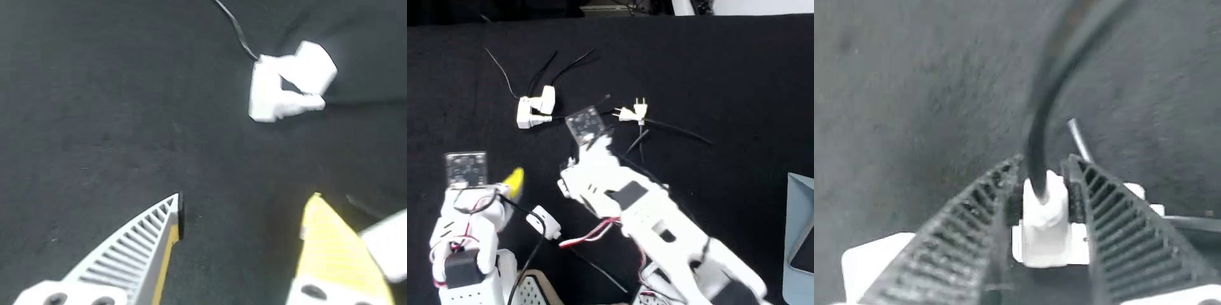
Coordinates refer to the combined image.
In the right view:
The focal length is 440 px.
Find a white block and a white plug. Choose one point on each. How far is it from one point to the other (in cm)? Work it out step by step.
White block: pixel (1049, 248), depth ≈ 12.4 cm
White plug: pixel (1043, 211), depth ≈ 11.9 cm
Offset in the image plane ≈ 1.2 cm
Depth offset = 12.4 - 11.9 = 0.5 cm
Total distance = sqrt(offset in the image plane^2 + depth offset^2) = sqrt(1.2^2 + 0.5^2) = 1.3 cm
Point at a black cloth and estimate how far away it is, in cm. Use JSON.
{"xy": [888, 31], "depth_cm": 22.1}
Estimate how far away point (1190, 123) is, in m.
0.188
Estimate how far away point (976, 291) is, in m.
0.081
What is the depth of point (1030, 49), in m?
0.207
